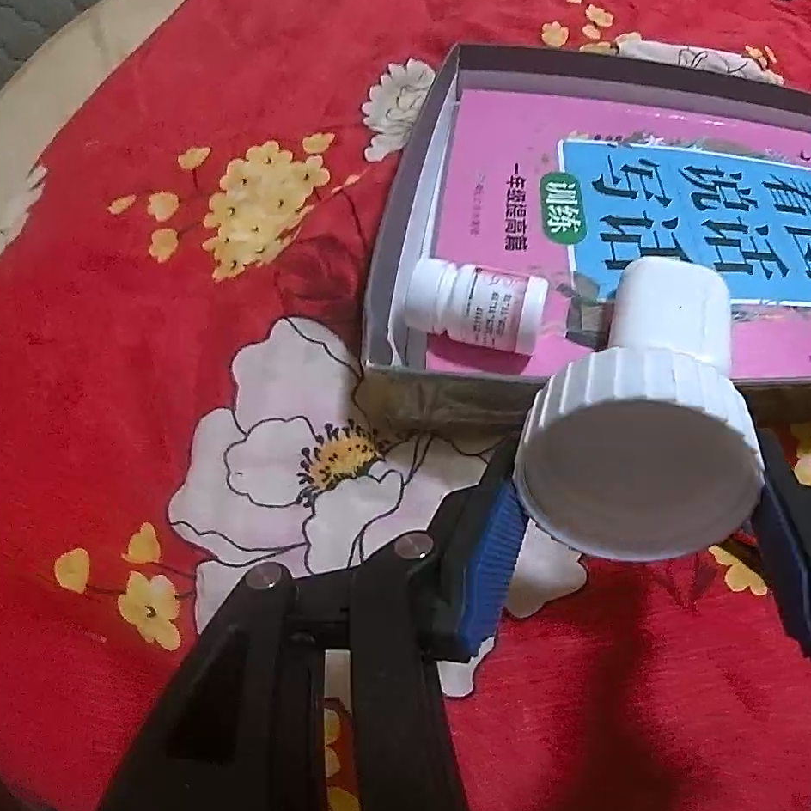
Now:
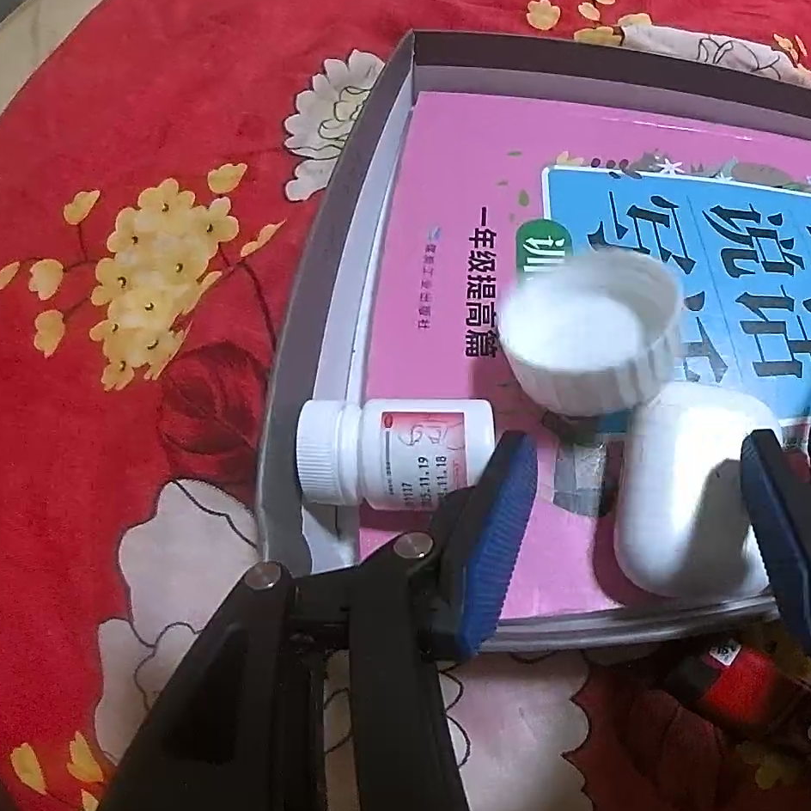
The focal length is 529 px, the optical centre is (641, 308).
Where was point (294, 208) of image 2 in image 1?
[371, 165]
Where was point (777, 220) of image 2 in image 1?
[737, 176]
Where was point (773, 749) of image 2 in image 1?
[743, 558]
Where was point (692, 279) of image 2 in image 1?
[668, 210]
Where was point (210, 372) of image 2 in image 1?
[318, 252]
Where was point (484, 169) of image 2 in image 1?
[515, 140]
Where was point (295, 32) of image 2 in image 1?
[356, 45]
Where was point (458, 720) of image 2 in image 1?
hidden
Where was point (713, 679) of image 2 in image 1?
hidden
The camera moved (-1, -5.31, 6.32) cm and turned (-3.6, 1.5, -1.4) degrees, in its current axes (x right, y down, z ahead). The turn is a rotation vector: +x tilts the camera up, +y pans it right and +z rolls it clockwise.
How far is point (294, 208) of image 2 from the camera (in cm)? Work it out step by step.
Match in image 1: (371, 165)
Lens distortion: too large to triangulate
Estimated depth ≈ 16.4 cm
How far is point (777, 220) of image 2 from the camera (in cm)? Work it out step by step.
Match in image 1: (737, 176)
Lens distortion: small
Without the rotation = (737, 176) rotated by (3.6, -1.5, 1.4) degrees = (728, 143)
Parallax in y = 143 - 220 = -77 px
Pixels from centre = 143 - 308 = -165 px
Depth = (focal length × move down - pixels from centre × move ahead) / parallax = (529 × (-5.31) - (-165) × 6.32) / (-77) = (-2808.99 - (-1042.8)) / (-77) = -1766.19 / (-77) = 22.9 cm
